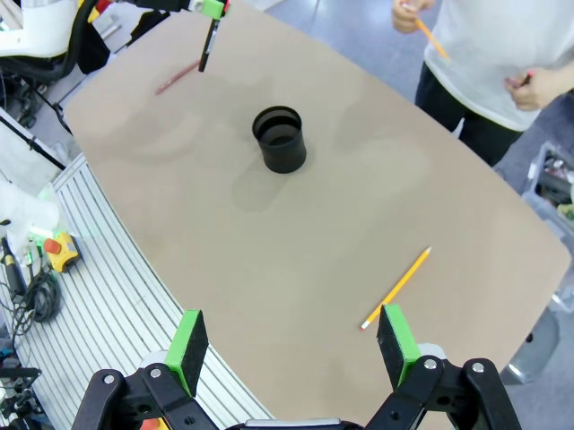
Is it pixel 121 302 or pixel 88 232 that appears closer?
pixel 121 302

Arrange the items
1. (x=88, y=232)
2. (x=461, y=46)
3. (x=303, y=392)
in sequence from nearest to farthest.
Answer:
(x=303, y=392) < (x=461, y=46) < (x=88, y=232)

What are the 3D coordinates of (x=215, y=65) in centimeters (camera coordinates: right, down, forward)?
(-17.3, -37.8, 71.1)

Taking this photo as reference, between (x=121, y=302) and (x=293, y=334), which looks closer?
(x=293, y=334)

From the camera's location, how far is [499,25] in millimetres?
438

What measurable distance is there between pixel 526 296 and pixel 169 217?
0.687 m

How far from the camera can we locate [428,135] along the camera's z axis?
23.10 inches

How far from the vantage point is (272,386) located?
483mm

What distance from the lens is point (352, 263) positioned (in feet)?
1.742

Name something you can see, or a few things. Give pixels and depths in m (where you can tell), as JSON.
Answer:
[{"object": "pencil", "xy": [396, 289], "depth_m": 0.503}, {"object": "holder", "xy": [278, 138]}]

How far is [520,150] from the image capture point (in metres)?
1.529

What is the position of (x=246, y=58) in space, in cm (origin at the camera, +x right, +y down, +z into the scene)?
(-9.9, -39.1, 70.6)

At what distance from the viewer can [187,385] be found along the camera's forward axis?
108mm

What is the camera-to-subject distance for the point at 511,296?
47.3 centimetres

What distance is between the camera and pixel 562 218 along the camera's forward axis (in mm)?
1212

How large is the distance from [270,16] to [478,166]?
64.0 cm

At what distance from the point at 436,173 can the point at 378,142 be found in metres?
0.126

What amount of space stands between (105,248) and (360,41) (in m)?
2.017
